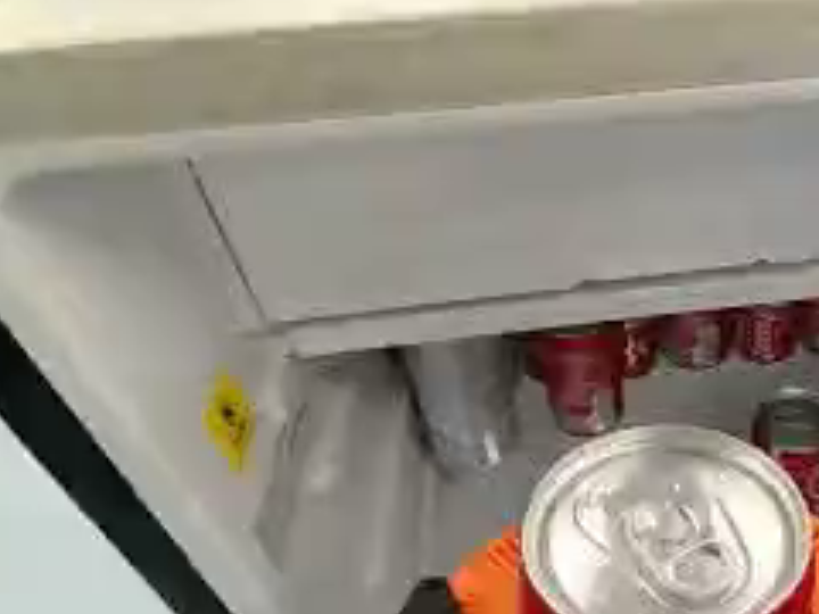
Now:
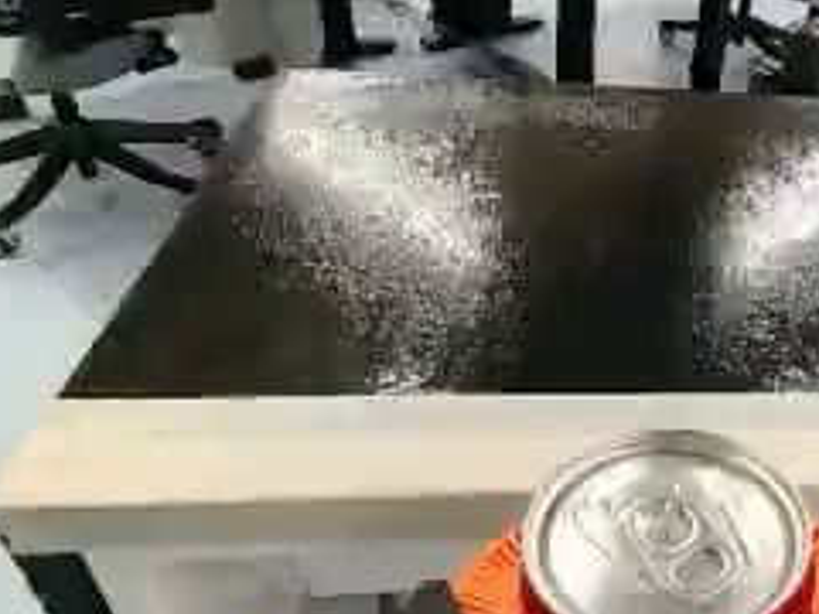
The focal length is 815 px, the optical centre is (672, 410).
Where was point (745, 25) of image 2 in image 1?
out of view
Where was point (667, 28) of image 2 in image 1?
out of view
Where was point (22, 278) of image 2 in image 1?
hidden
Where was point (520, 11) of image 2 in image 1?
out of view
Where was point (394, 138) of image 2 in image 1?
out of view
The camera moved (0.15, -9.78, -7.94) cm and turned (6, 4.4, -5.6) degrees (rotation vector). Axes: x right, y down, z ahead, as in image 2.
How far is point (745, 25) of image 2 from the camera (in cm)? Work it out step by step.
Same point in image 1: out of view, so can't triangulate
Depth ≈ 303.3 cm
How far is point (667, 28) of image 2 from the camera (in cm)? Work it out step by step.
Same point in image 1: out of view, so can't triangulate
Depth ≈ 350.7 cm
